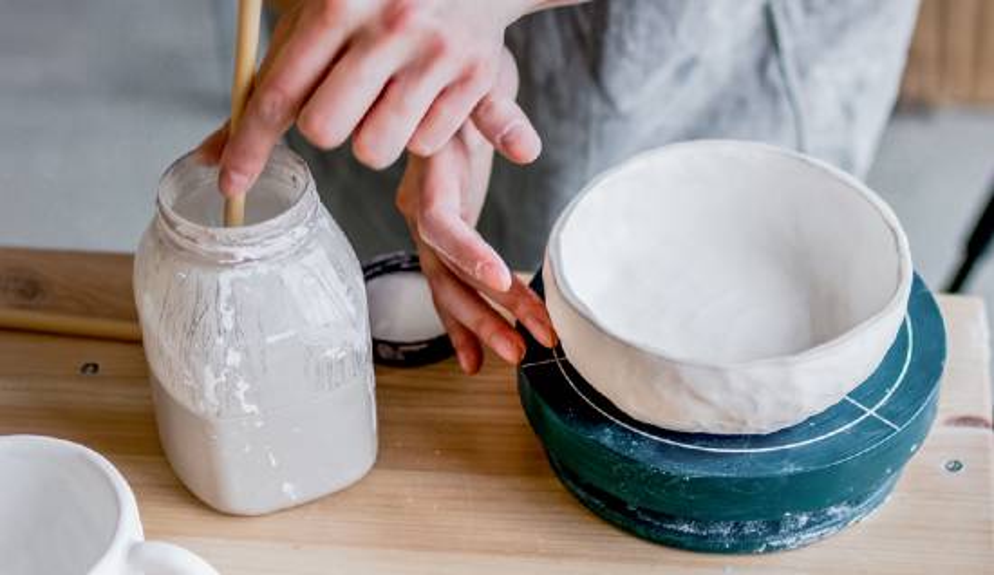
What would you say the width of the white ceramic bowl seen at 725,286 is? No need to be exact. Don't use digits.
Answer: one hundred sixty-seven millimetres
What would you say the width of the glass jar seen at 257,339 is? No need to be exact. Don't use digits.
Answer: ninety-four millimetres
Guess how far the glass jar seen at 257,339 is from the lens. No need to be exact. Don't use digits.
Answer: eight hundred eighty-two millimetres
